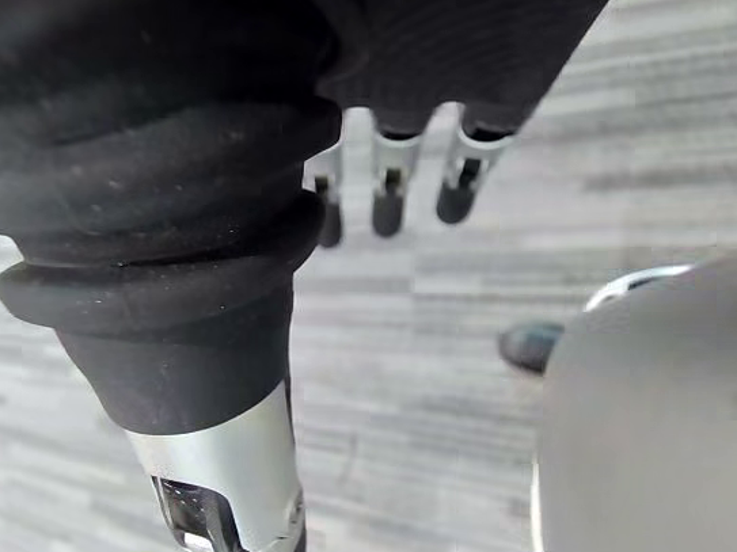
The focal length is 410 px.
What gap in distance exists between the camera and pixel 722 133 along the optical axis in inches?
20.53

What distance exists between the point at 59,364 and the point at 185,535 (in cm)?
112.9

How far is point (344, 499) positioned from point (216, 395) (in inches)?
25.89

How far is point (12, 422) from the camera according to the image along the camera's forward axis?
3.225 ft

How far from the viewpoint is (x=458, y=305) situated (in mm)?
611

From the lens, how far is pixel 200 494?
71 mm

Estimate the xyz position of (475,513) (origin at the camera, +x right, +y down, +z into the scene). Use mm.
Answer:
(148, 329, 563)

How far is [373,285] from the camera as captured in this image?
0.668 metres

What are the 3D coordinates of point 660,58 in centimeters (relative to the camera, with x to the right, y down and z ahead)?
(38.9, -29.0, 55.8)

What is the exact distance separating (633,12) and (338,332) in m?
0.628

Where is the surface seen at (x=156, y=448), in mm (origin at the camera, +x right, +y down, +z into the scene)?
(-37, 30, 69)

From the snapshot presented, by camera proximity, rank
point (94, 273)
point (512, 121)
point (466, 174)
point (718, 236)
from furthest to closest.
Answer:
point (718, 236), point (466, 174), point (512, 121), point (94, 273)

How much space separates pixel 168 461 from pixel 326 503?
665 millimetres

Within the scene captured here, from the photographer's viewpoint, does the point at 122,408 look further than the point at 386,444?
No

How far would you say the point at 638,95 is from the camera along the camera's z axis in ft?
1.841

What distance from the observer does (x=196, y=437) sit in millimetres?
69

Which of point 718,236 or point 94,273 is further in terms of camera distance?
point 718,236

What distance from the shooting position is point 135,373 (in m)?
0.063

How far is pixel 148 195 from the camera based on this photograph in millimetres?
50

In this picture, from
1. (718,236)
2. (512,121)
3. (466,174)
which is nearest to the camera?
(512,121)

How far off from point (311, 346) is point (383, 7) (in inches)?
25.80

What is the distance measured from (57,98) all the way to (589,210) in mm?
621

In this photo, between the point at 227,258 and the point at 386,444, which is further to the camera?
the point at 386,444
